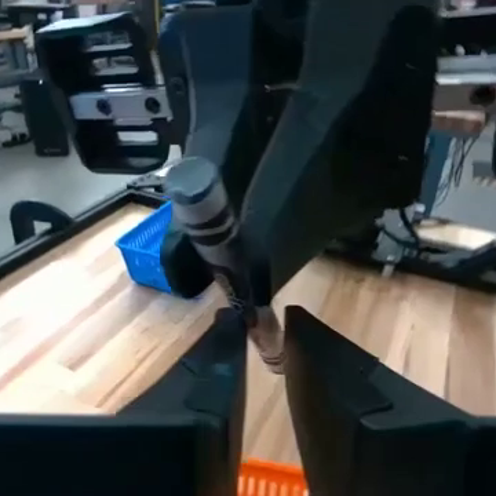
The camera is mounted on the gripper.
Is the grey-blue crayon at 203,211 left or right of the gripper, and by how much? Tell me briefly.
It comes to 1.4 cm to the left.
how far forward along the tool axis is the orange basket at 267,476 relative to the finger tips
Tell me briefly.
11.8 cm.
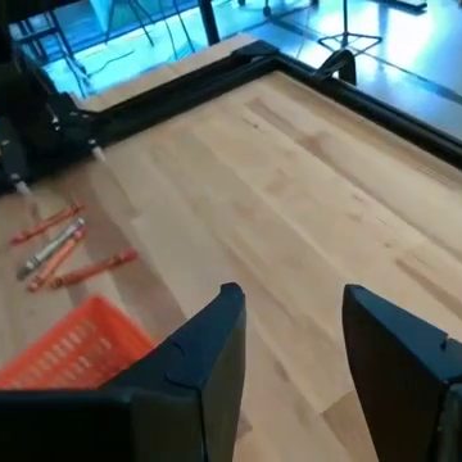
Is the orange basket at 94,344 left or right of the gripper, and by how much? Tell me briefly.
It comes to 14.7 cm to the left.
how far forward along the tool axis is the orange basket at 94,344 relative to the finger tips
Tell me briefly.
18.8 cm.
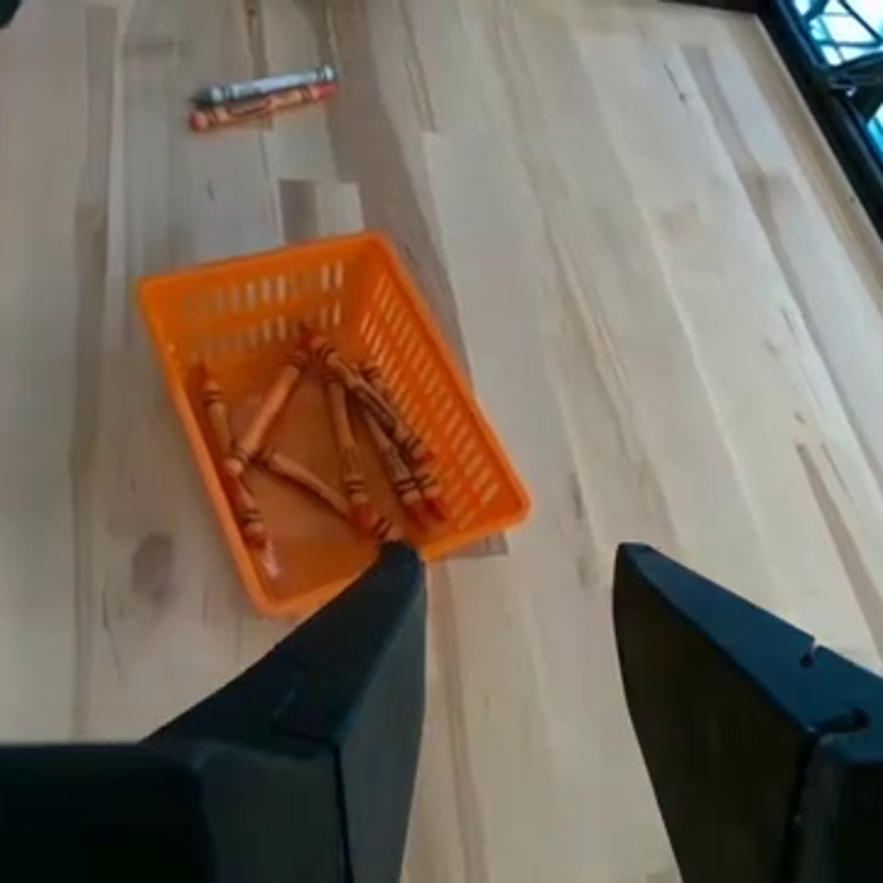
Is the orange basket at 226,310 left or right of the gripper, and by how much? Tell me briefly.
It comes to 11.3 cm to the left.
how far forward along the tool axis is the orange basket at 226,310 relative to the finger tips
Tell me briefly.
25.3 cm.
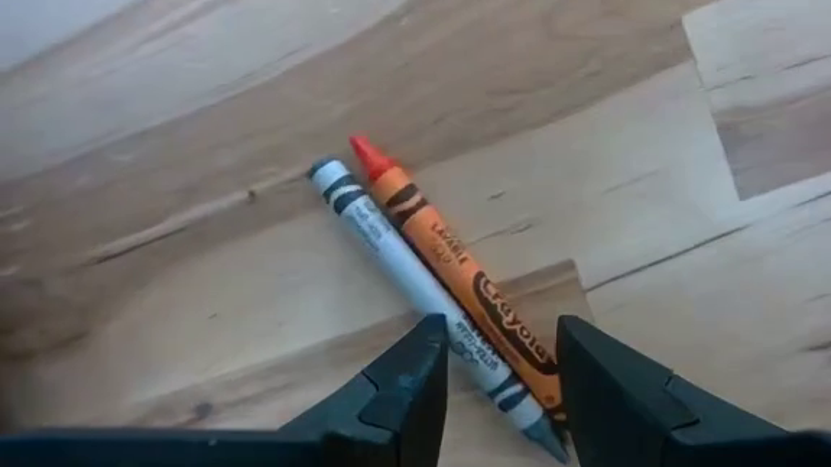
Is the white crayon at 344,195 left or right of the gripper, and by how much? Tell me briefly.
It comes to 3.8 cm to the left.
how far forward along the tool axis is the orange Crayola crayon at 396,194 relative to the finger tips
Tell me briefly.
1.1 cm.
